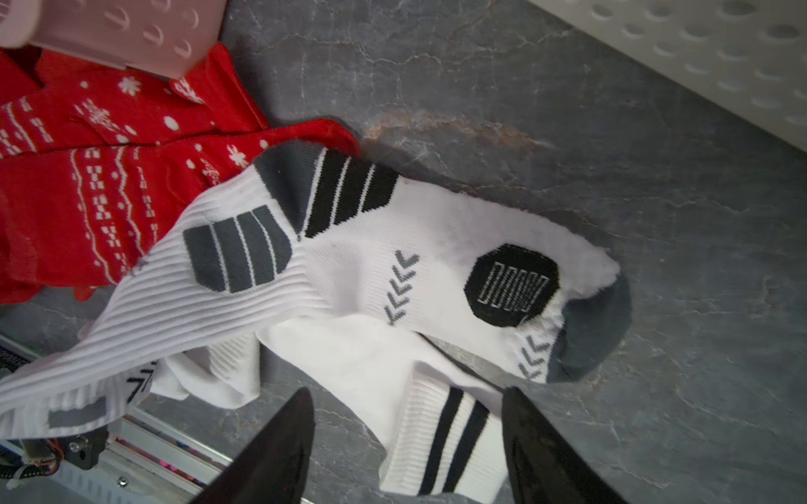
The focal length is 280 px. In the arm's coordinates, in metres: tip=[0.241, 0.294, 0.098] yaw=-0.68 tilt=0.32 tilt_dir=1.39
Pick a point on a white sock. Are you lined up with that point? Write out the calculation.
White sock: at (460, 268)
Going straight down, the gripper lands at: (427, 310)
Error right in the picture ~ 0.019 m
Error up in the picture ~ 0.028 m
Picture right, in the arm's axes = (cos(yaw), sin(yaw)) = (cos(-0.68), sin(-0.68)) = (0.778, -0.629)
Picture up, in the arm's axes = (-sin(yaw), cos(yaw)) = (0.629, 0.778)
Move = error right * picture right + error up * picture up = 0.019 * (0.778, -0.629) + 0.028 * (0.629, 0.778) = (0.032, 0.010) m
New position = tip + move = (0.241, 0.294) + (0.032, 0.010) = (0.273, 0.304) m
Distance to move = sqrt(0.032**2 + 0.010**2) = 0.034 m
Lined up (within 0.02 m)? 0.034 >= 0.02, so no
